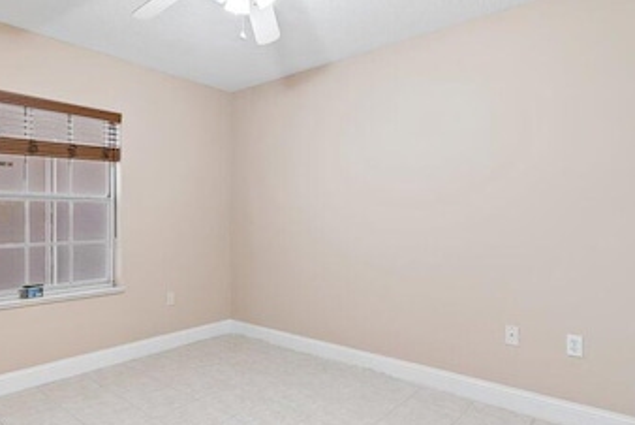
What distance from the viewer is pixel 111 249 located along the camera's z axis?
3546mm

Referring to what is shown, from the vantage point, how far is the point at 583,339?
9.25 feet

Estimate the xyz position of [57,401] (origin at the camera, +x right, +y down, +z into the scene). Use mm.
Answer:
(-1713, 1237, 2666)

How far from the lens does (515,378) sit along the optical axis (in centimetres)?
302

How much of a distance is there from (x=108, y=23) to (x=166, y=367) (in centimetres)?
259

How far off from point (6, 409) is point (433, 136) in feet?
11.0

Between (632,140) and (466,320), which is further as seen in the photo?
(466,320)

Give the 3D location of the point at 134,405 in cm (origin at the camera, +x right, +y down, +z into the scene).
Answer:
(-119, 124, 270)

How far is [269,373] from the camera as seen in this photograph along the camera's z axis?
11.2 ft

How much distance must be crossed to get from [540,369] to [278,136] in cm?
270

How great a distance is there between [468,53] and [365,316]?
2055mm

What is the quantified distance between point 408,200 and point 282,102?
5.08ft

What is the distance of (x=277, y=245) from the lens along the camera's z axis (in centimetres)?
423

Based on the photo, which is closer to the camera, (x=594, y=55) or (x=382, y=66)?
(x=594, y=55)

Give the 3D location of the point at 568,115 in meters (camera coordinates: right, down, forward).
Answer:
(1.41, -0.56, 2.86)

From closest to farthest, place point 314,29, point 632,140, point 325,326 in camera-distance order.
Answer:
point 632,140, point 314,29, point 325,326

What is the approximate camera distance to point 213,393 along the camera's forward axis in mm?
2955

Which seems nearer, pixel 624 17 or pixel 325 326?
pixel 624 17

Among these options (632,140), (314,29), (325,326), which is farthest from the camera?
(325,326)

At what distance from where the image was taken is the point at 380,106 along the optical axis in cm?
359

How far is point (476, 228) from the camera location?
3.17 metres

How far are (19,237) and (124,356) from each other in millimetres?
1271

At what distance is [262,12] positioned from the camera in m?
2.20
